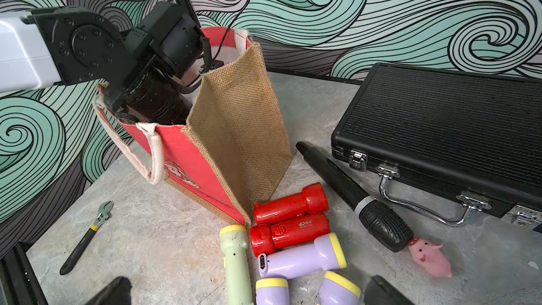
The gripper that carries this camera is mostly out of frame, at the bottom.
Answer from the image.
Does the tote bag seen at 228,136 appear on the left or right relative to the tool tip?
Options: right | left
left
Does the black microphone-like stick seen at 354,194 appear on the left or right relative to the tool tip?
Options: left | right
right
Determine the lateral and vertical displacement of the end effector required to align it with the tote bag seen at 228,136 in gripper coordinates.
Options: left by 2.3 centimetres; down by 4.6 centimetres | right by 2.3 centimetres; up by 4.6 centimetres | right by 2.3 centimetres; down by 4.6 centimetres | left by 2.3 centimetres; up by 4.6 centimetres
left by 2.3 centimetres; down by 4.6 centimetres
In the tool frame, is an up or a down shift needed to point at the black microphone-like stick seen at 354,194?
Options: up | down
down
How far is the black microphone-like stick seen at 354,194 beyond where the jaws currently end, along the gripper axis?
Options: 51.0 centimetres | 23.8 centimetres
23.8 centimetres
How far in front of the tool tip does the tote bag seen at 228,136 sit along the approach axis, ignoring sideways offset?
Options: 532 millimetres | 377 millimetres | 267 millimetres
267 millimetres
